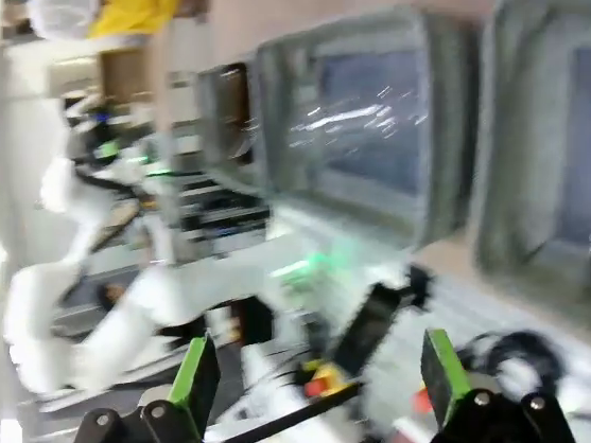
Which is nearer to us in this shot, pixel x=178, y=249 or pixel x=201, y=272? pixel x=201, y=272
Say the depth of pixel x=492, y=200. roughly 269 mm
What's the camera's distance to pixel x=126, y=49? roughly 2167 mm
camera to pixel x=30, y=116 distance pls roughly 4230 mm
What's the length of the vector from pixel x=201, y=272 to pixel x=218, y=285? roughly 48 mm
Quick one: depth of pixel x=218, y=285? roughly 836 mm
